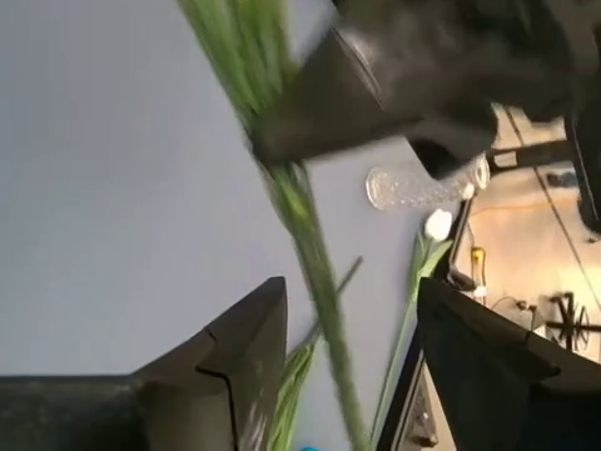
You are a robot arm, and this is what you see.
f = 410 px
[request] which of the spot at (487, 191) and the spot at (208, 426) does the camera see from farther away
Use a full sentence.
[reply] Between the spot at (487, 191) and the spot at (208, 426), the more distant from the lens is the spot at (487, 191).
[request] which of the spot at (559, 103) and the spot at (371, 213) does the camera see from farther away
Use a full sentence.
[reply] Between the spot at (559, 103) and the spot at (371, 213), the more distant from the lens is the spot at (371, 213).
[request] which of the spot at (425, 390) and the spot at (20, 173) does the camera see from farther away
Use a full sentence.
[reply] Between the spot at (425, 390) and the spot at (20, 173), the more distant from the lens is the spot at (425, 390).
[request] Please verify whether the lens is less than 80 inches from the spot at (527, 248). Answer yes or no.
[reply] No
